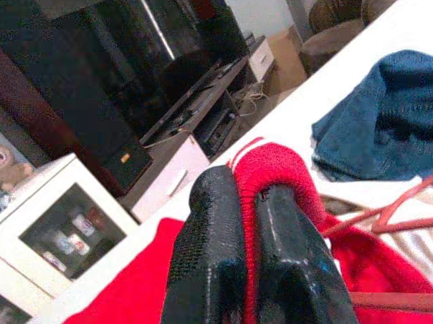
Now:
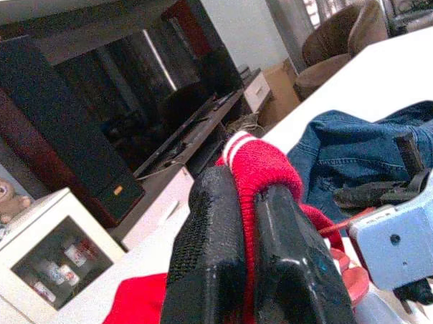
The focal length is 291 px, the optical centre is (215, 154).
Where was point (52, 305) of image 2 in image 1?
[63, 274]
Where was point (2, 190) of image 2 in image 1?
[1, 157]
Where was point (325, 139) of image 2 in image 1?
[391, 83]
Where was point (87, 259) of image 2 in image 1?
[96, 229]
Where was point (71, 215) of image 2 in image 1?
[78, 182]
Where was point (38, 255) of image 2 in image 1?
[45, 224]
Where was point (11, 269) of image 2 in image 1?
[19, 237]
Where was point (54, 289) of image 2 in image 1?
[63, 258]
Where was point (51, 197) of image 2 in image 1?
[56, 163]
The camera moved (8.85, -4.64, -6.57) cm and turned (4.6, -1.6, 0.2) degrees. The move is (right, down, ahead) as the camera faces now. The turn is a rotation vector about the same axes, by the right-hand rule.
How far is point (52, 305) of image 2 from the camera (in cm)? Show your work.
Match in image 1: (63, 274)
Lens distortion: small
Without the rotation = (63, 274) rotated by (-4.6, 1.6, -0.2) degrees = (68, 301)
Disparity in x = 68 - 52 = 16 px
Pixels from centre = 68 - 215 = -147 px
Depth = (focal length * move right - pixels from centre * move ahead) / disparity = (291 * 8.85 - (-147) * (-6.57)) / 16 = (2575.35 - 965.79) / 16 = 1609.56 / 16 = 100.6 cm
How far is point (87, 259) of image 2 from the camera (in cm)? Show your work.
Match in image 1: (96, 229)
Lens distortion: small
Without the rotation = (96, 229) rotated by (-4.6, 1.6, -0.2) degrees = (103, 254)
Disparity in x = 103 - 87 = 16 px
Pixels from centre = 103 - 215 = -112 px
Depth = (focal length * move right - pixels from centre * move ahead) / disparity = (291 * 8.85 - (-112) * (-6.57)) / 16 = (2575.35 - 735.84) / 16 = 1839.51 / 16 = 115.0 cm
